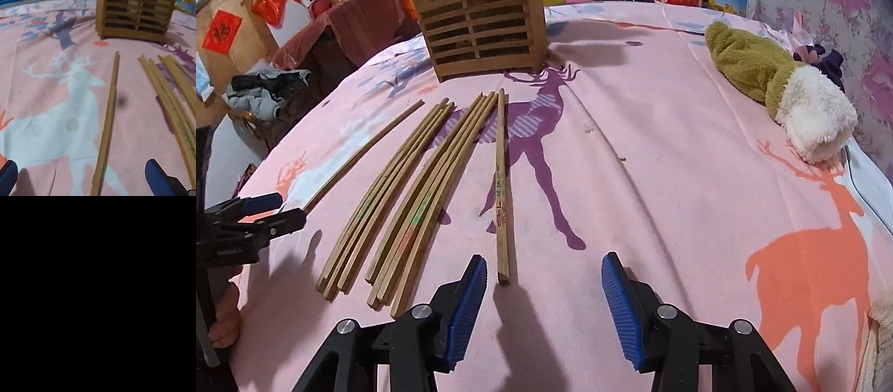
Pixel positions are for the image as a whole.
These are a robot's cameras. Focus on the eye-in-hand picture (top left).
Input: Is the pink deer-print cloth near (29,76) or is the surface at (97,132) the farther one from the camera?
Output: The pink deer-print cloth near (29,76).
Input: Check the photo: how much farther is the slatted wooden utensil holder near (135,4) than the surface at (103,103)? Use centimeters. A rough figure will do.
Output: About 8cm.
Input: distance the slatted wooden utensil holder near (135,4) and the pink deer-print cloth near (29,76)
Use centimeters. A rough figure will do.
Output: About 22cm.
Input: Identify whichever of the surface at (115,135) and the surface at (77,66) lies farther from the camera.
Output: The surface at (77,66).
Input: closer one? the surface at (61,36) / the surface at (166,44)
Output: The surface at (61,36).
